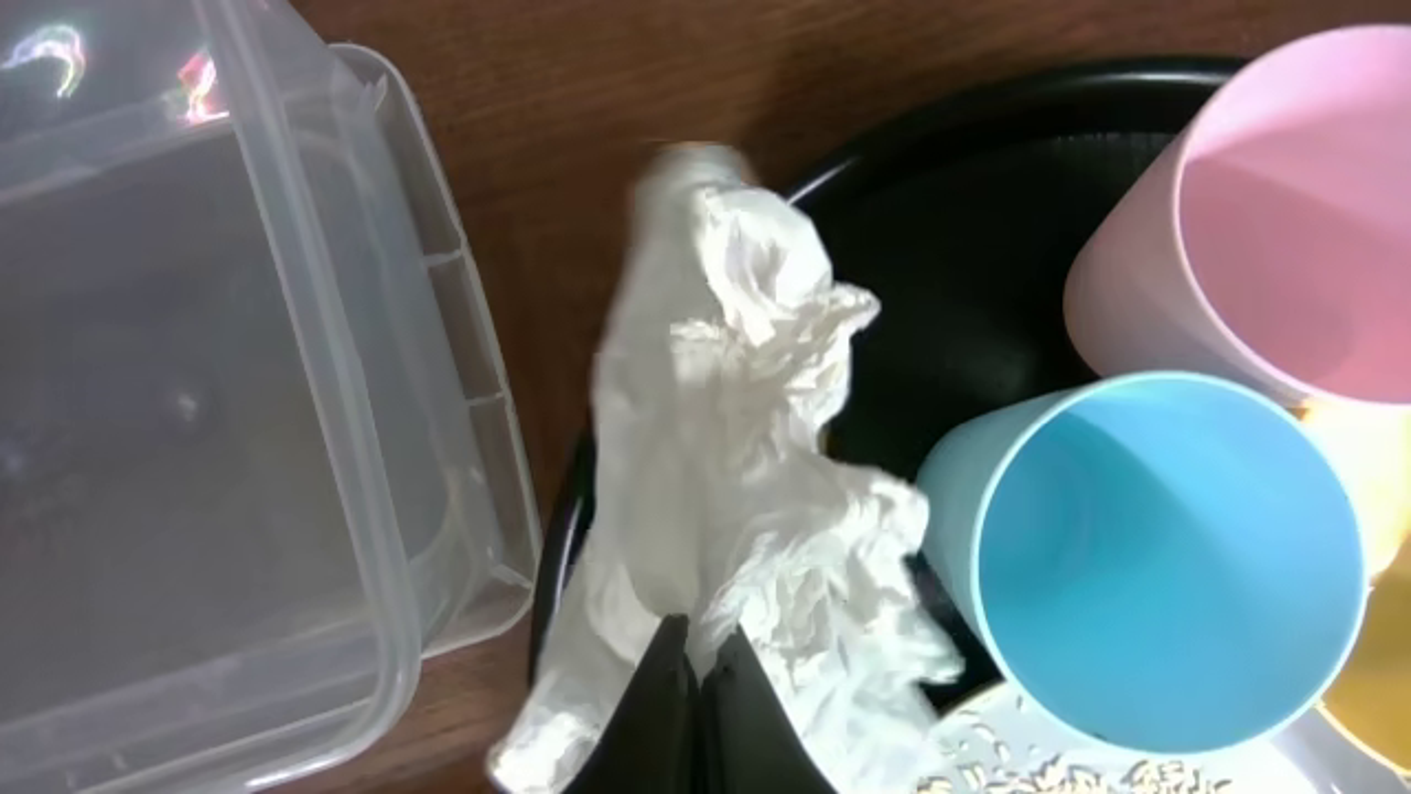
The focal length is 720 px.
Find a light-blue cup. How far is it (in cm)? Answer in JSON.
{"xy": [1143, 550], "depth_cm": 19.3}
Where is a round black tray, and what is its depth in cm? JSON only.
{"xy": [957, 206], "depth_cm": 22.4}
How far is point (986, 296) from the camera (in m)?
0.225
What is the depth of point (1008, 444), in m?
0.145
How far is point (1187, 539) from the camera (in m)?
0.179
